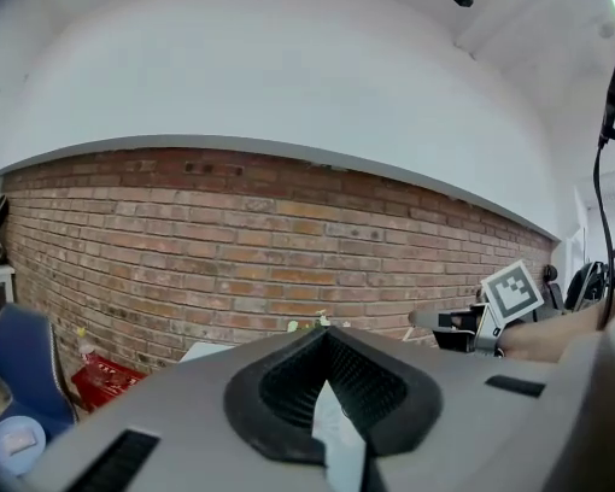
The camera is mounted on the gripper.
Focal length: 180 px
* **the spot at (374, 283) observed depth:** 0.664 metres
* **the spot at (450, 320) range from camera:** 0.203 metres
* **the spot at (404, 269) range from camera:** 0.683 metres
